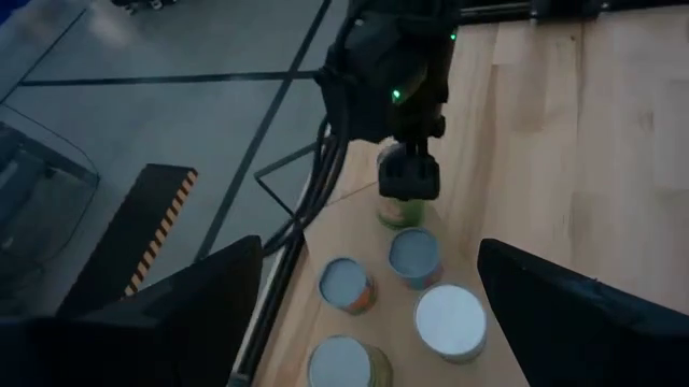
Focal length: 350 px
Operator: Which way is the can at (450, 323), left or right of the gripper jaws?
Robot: Right.
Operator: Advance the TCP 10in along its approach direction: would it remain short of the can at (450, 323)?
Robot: No.
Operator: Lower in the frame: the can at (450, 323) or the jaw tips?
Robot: The can at (450, 323).
